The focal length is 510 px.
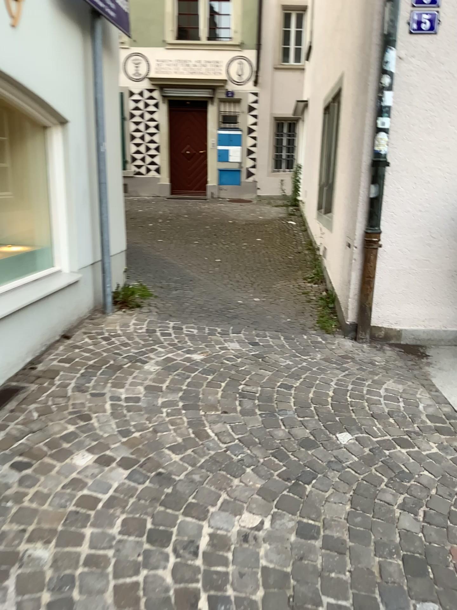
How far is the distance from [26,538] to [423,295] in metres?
3.46

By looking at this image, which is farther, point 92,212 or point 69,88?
point 92,212

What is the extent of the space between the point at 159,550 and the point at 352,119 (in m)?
3.85

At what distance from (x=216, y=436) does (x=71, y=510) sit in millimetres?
842

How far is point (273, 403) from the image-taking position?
10.0 ft

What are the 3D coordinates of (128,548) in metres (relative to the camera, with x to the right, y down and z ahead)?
(-0.37, 0.91, 1.88)

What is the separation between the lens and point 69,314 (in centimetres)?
391

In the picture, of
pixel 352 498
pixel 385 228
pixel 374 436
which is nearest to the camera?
pixel 352 498

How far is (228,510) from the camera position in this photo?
2137 mm

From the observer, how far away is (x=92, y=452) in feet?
7.88

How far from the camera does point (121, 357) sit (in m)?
3.49

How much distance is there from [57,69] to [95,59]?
801mm

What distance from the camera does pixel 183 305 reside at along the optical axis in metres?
4.74

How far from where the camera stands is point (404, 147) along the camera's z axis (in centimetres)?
398

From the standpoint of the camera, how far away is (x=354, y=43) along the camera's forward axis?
4.41 meters

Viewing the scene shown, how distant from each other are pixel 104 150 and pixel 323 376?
9.12ft

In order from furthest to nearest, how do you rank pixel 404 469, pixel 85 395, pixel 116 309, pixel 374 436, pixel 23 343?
pixel 116 309
pixel 23 343
pixel 85 395
pixel 374 436
pixel 404 469

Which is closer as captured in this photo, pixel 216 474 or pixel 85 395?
pixel 216 474

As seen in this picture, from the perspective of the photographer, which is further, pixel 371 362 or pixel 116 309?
pixel 116 309

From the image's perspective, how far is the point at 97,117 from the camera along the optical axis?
4.27 meters

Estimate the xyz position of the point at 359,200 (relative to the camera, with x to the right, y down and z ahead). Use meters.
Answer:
(1.07, -0.84, 4.16)

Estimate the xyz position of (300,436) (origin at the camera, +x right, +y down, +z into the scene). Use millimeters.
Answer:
(376, 709, 2707)

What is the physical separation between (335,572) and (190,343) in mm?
2206
